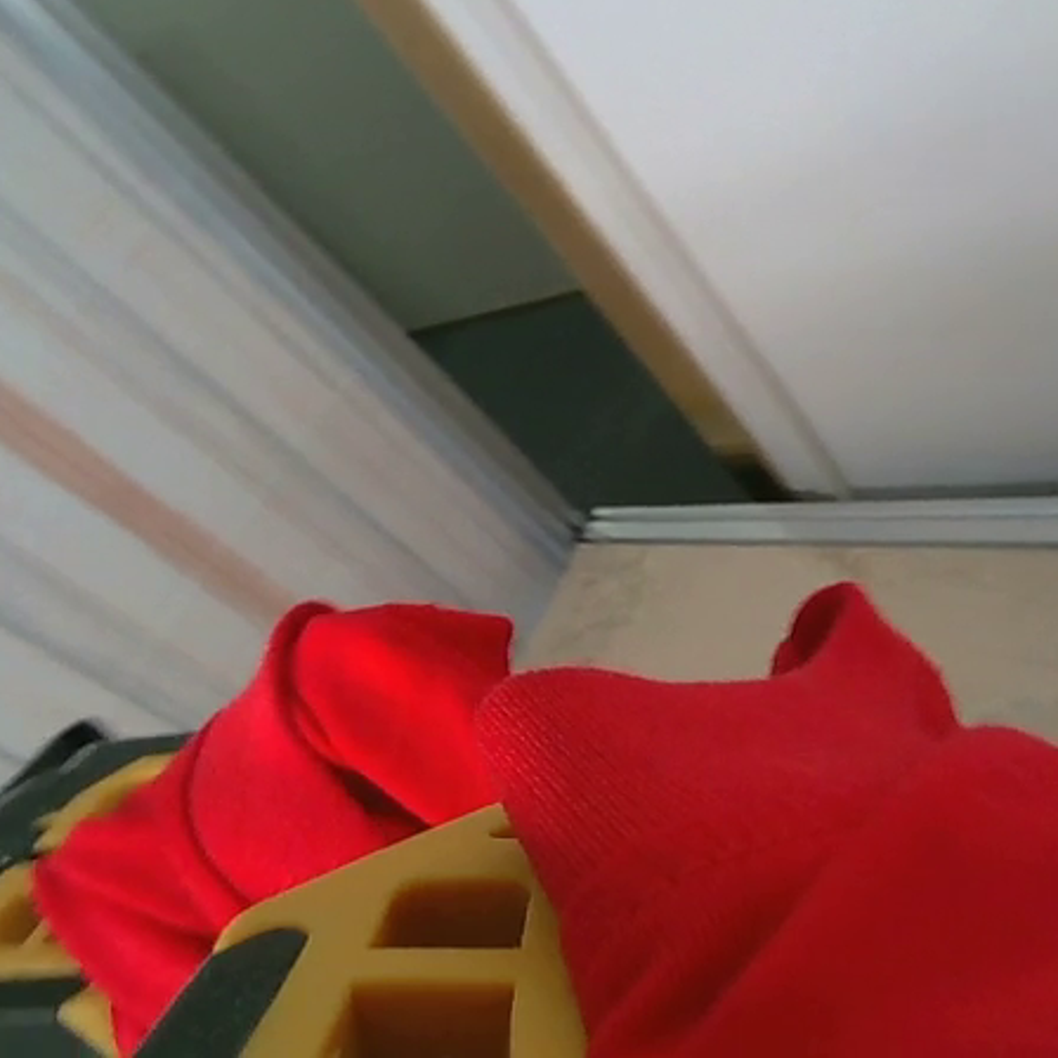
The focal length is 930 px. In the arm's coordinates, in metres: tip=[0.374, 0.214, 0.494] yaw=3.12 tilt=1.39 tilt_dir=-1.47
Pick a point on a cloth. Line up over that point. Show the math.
Cloth: at (789, 863)
Going straight down, the gripper lands: below the image
Gap right in the image ~ 0.026 m
Gap up in the image ~ -0.020 m (as if seen from straight overhead; perspective puts the point's pixel above the landing spot)
Image right, in the arm's axes = (cos(yaw), sin(yaw)) = (cos(3.12), sin(3.12)) = (-1.000, 0.022)
Image up, in the arm's axes = (-sin(yaw), cos(yaw)) = (-0.022, -1.000)
Move = gap right * image right + gap up * image up = 0.026 * (-1.000, 0.022) + (-0.020) * (-0.022, -1.000) = (-0.026, 0.021) m
Target = tip + move = (0.374, 0.214) + (-0.026, 0.021) = (0.348, 0.235) m
Distance to move = sqrt((-0.026)**2 + 0.021**2) = 0.033 m
Already lined up (within 0.02 m)? 0.033 >= 0.02, so no
